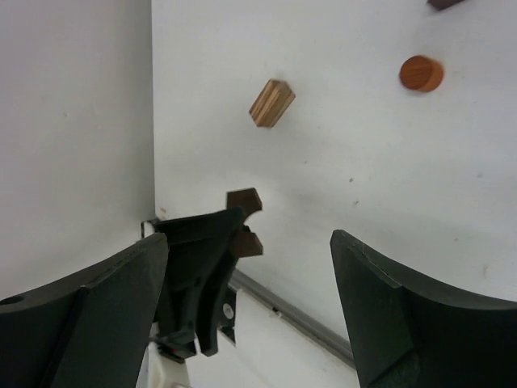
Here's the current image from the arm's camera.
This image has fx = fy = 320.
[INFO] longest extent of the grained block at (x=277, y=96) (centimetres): 6
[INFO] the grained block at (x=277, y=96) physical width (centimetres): 4
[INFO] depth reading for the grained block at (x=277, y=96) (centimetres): 40
